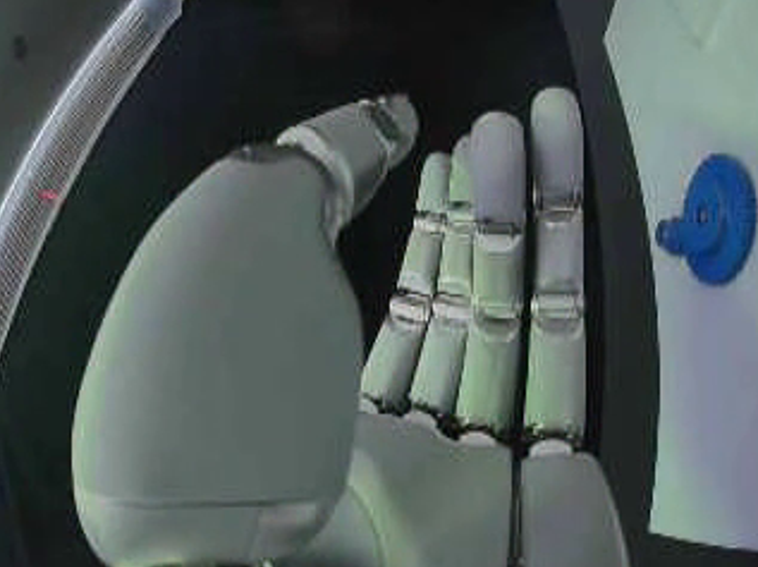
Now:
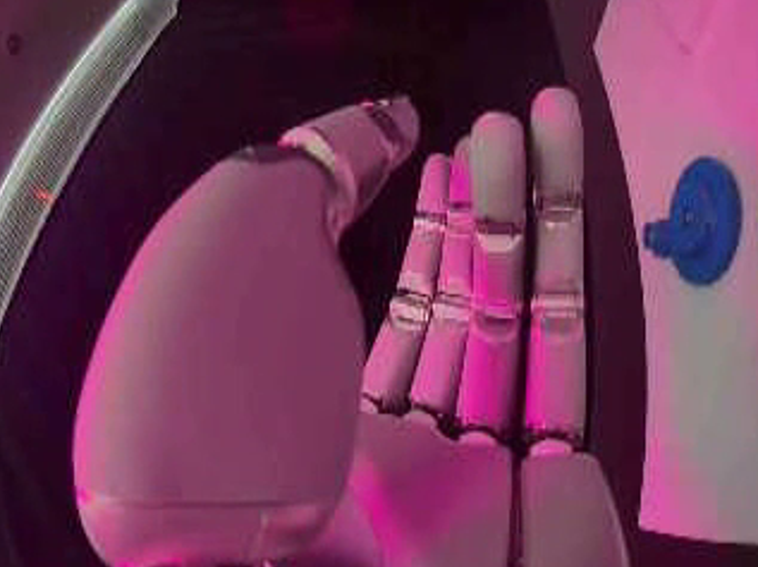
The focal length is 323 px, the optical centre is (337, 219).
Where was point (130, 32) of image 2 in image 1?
[133, 32]
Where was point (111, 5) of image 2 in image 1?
[116, 6]
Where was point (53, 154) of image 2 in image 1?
[59, 155]
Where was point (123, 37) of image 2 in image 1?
[127, 37]
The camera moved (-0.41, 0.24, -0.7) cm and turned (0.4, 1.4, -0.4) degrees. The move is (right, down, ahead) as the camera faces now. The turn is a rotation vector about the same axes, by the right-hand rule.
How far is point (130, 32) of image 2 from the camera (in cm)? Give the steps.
Match in image 1: (133, 32)
Lens distortion: too large to triangulate
Depth by eye ≈ 128.6 cm
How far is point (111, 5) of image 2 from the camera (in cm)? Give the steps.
Match in image 1: (116, 6)
Lens distortion: too large to triangulate
Depth by eye ≈ 121.3 cm
